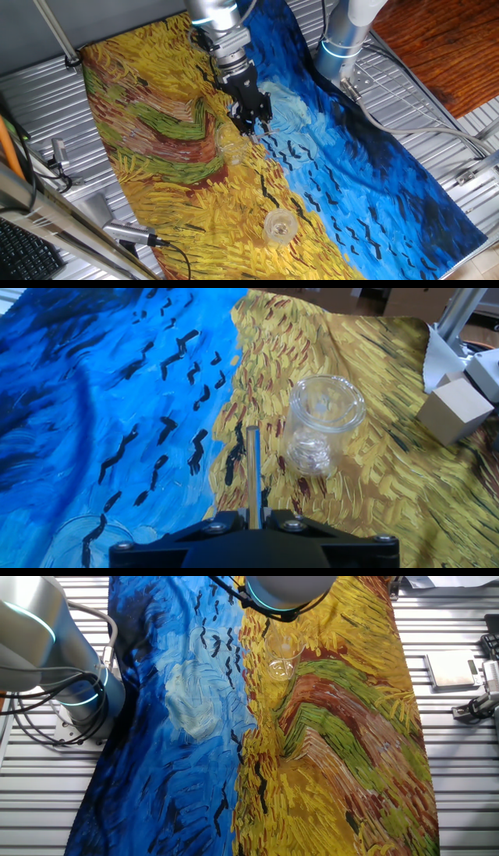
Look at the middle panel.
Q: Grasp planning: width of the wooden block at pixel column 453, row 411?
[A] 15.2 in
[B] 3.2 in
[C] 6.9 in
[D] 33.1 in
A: B
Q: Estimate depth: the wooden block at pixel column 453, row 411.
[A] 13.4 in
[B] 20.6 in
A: B
